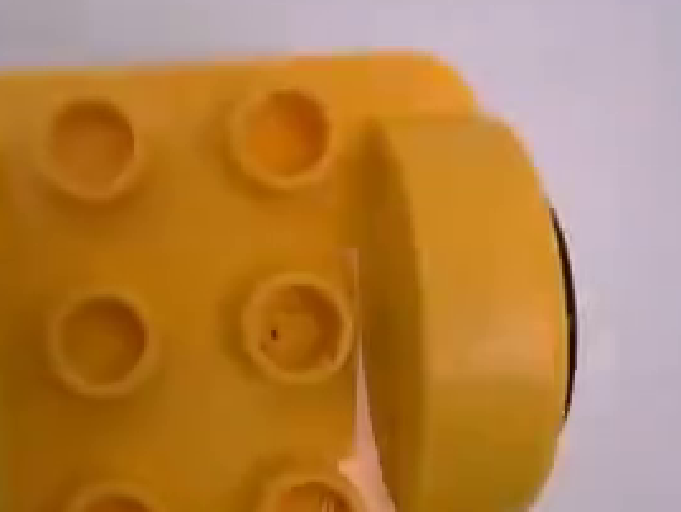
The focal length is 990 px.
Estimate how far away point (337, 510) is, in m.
0.076
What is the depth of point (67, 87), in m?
0.077
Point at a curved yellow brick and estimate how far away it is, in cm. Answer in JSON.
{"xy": [467, 343], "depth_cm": 6.8}
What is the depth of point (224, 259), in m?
0.076
